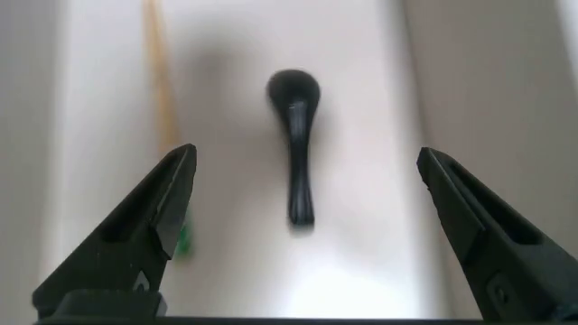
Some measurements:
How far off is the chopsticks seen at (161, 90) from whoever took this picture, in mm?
About 270 mm.
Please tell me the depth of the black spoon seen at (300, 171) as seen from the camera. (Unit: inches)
Estimated at 10.1 in.
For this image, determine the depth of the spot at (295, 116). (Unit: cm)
About 26.0 cm from the camera.
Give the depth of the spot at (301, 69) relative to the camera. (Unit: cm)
I'd estimate 27.4 cm.
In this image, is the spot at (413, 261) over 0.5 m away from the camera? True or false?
False
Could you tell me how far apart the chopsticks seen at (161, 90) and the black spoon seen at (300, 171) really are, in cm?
Just about 14.7 cm.
